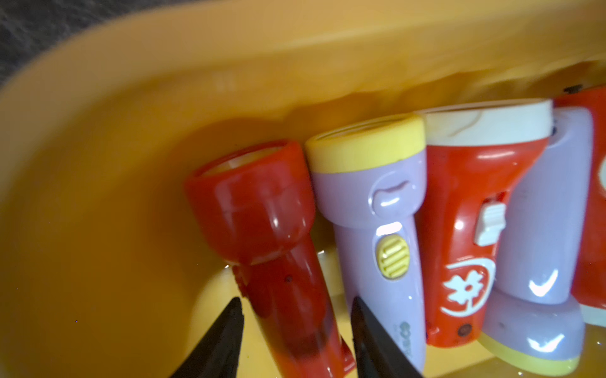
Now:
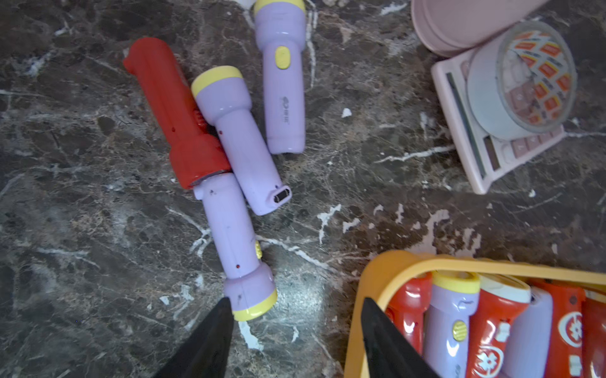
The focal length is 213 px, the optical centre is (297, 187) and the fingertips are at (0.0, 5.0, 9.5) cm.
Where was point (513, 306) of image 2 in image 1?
[509, 162]
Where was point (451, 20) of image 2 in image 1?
out of view
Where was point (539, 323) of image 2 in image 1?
[568, 175]
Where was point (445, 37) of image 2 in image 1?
out of view
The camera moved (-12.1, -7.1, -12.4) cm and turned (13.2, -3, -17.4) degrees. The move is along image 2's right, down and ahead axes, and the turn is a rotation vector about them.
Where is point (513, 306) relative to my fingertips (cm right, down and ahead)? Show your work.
In image 1: (509, 162)
Lens distortion: small, but non-square pixels can throw off triangulation
Estimated depth ≈ 19.3 cm
Right of the camera ≈ 19.7 cm
Down from the camera ≈ 10.2 cm
Offset = (right, down, depth) − fingertips = (19.7, 10.2, 19.3) − (0.0, 5.0, 9.5) = (19.7, 5.2, 9.8) cm
Is that point where the fingertips would close? no
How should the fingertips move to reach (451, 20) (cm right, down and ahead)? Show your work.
In image 1: out of view, so can't triangulate
Estimated depth ≈ 18.8 cm
Right of the camera ≈ 13.7 cm
Down from the camera ≈ -13.9 cm
Offset = (right, down, depth) − fingertips = (13.7, -13.9, 18.8) − (0.0, 5.0, 9.5) = (13.7, -18.9, 9.3) cm
Is that point where the fingertips would close? no
